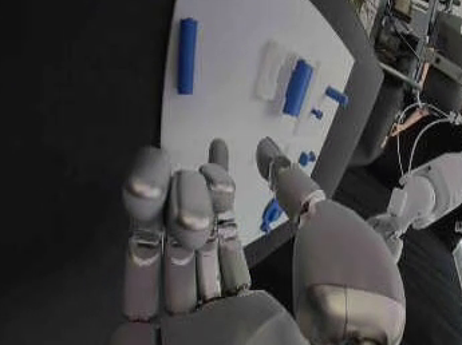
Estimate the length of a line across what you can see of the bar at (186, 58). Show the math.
True size: about 5.0 cm
Edges: (184, 94), (189, 18)
Size in pixels = sqrt((189 - 184)^2 + (94 - 18)^2) = 76 px
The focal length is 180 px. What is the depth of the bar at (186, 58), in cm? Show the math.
Distance from the camera = focal length * true size / size in pixels = 180 * 5.0 / 76 = 11.8 cm
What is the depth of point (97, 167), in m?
0.13
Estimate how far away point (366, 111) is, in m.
0.59
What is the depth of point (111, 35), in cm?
9.0
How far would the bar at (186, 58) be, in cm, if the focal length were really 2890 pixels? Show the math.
Distance from the camera = focal length * true size / size in pixels = 2890 * 5.0 / 76 = 190.1 cm
